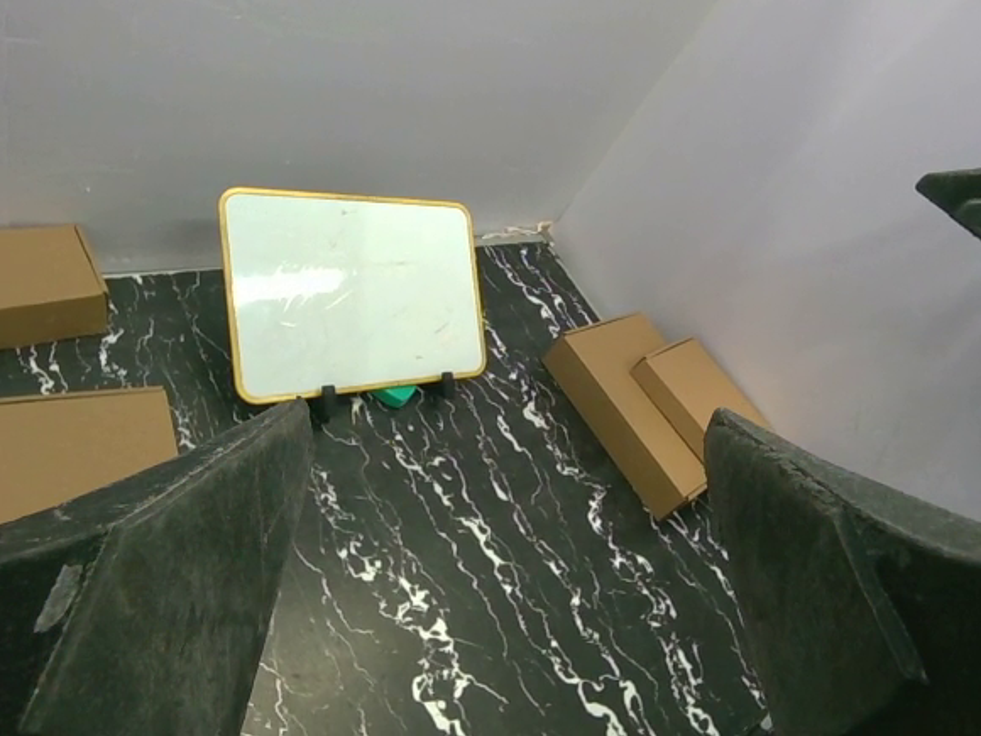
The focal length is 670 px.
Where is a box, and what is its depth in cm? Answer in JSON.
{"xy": [44, 293], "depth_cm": 57.9}
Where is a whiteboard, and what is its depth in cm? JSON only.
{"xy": [352, 290], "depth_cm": 71.1}
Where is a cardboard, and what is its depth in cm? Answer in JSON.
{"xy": [680, 378], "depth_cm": 88.4}
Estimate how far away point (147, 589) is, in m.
0.083
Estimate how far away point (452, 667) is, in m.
0.594
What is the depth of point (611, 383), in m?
0.860
